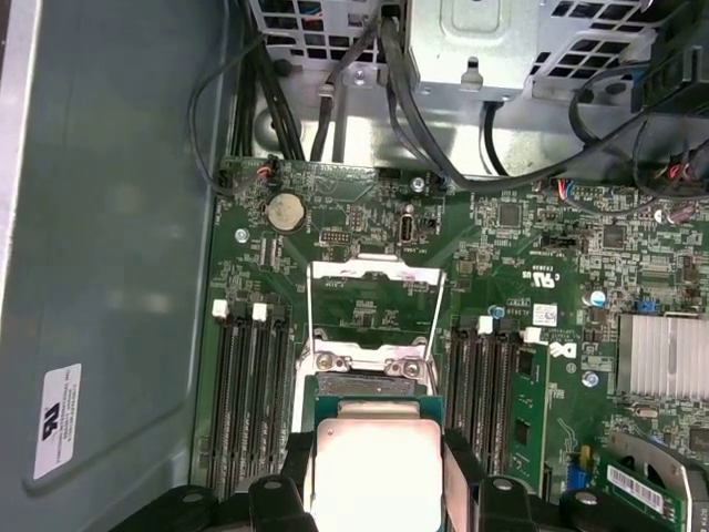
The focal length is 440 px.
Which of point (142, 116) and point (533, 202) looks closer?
point (142, 116)

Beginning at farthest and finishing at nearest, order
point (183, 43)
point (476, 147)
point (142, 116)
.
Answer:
point (476, 147) > point (183, 43) > point (142, 116)

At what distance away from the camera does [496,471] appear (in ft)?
0.757

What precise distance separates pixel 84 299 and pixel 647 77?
242 mm

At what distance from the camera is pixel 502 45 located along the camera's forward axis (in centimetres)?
16.3

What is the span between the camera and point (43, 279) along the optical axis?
0.379ft

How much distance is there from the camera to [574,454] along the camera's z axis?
0.233 meters

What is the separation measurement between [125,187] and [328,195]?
11.2 cm

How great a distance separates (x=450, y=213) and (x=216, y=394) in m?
0.159

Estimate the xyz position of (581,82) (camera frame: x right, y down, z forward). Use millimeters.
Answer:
(134, -110, 255)

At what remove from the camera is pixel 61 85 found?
4.24 inches

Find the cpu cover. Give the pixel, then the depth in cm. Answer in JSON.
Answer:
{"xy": [377, 292], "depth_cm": 23.9}

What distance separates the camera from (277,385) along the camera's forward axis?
0.771 ft

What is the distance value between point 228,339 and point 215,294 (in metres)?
0.026

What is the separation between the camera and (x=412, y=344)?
0.778ft

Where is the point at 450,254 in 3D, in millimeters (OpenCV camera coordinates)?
(54, -9, 241)

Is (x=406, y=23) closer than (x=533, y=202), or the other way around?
(x=406, y=23)

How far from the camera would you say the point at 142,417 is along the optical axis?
0.593ft
